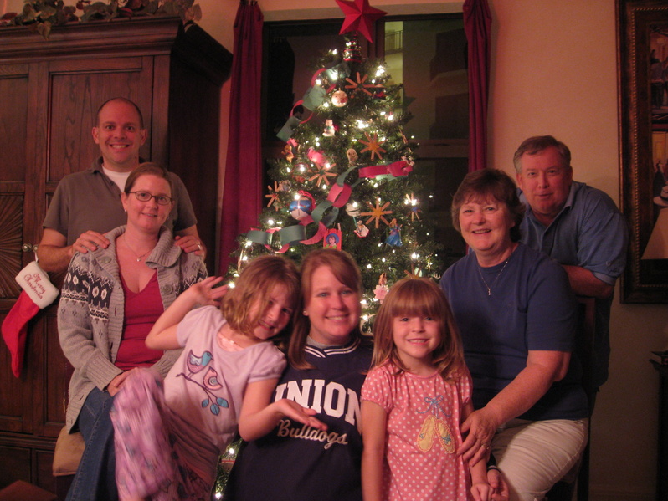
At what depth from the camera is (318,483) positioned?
1397 mm

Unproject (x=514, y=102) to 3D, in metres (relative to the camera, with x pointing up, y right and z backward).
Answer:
(0.96, 1.17, -3.27)

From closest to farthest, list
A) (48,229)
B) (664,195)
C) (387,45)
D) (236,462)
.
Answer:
(236,462) → (48,229) → (664,195) → (387,45)

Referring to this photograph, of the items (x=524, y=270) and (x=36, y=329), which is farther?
(x=36, y=329)

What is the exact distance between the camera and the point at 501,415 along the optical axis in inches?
58.6

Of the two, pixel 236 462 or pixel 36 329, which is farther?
pixel 36 329

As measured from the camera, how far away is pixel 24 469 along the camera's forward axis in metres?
3.00

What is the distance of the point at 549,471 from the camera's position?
150 cm

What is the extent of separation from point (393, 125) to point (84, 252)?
1.58m

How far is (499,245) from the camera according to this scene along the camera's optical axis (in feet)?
5.49

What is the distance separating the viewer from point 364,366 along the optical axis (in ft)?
5.18

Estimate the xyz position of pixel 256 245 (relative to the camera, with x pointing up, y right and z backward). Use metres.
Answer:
(0.03, -0.42, -2.73)

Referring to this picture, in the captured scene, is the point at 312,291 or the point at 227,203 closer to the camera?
the point at 312,291

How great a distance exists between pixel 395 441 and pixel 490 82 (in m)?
2.62

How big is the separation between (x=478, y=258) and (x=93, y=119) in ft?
7.79

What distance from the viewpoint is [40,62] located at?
2970 millimetres

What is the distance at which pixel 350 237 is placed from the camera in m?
2.58

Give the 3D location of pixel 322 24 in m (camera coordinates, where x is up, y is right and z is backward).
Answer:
(1.62, -0.08, -3.61)

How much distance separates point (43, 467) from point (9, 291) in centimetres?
107

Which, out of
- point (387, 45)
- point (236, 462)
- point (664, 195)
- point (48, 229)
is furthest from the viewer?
point (387, 45)

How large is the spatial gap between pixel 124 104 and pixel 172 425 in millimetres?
1730

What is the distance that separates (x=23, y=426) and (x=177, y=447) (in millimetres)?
2068

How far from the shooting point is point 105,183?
8.33 feet
